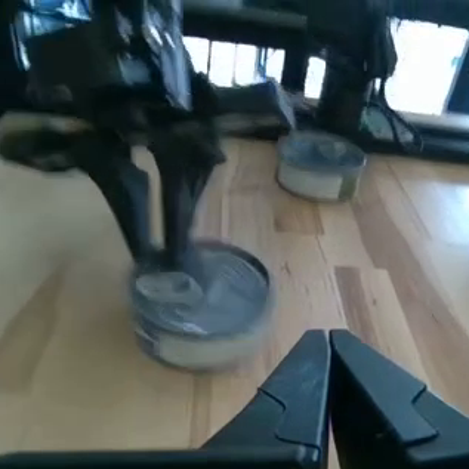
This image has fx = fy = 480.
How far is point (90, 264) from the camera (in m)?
0.331
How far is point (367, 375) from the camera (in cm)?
8.1
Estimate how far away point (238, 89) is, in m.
0.271
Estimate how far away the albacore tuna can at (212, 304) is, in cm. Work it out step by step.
Real size ≈ 7.9 cm
Opposite edges: (134, 315), (270, 296)
Size in pixels = √((270 - 134)² + (315 - 296)²) = 137 px
Distance from the camera = focal length · real size / size in pixels = 480 · 7.9 / 137 = 27.7 cm
